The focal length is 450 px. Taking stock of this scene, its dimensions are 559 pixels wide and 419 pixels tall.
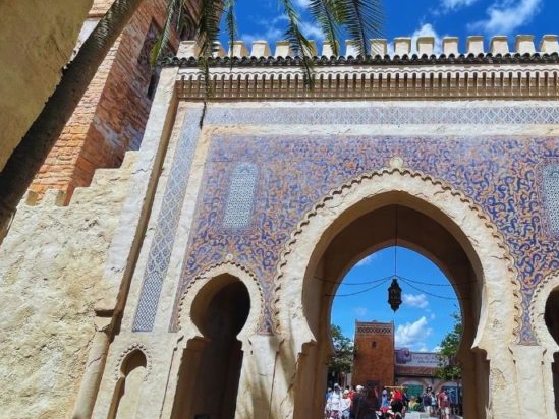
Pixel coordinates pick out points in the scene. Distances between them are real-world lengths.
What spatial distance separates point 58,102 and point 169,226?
384 cm

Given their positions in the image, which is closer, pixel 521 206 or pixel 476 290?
pixel 521 206

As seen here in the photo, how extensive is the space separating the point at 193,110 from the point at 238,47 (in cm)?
160

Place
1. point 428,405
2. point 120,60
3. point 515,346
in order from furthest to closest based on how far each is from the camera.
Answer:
point 428,405 → point 120,60 → point 515,346

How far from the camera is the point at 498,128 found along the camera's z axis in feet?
20.9

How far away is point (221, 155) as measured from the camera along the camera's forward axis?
24.3ft

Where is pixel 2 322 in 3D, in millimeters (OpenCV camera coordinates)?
(-3650, 1548, 7172)

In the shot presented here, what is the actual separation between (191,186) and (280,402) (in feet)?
11.1

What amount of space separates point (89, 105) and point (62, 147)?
2.95 ft

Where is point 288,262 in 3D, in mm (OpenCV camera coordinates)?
(176, 730, 6331)

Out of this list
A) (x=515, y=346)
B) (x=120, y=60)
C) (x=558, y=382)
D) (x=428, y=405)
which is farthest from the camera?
(x=428, y=405)

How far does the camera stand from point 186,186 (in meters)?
7.32

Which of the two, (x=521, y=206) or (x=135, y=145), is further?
(x=135, y=145)

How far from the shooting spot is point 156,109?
25.8 feet

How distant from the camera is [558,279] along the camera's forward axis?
528 centimetres

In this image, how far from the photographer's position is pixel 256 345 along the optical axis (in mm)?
6045

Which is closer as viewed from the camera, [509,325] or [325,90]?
[509,325]

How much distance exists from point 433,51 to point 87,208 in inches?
237

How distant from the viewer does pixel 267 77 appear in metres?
7.57

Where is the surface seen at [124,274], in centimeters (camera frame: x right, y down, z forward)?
(-202, 88, 682)

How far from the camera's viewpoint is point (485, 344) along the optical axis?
17.4ft

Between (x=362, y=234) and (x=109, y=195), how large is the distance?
163 inches

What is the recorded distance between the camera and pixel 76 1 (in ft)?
9.32
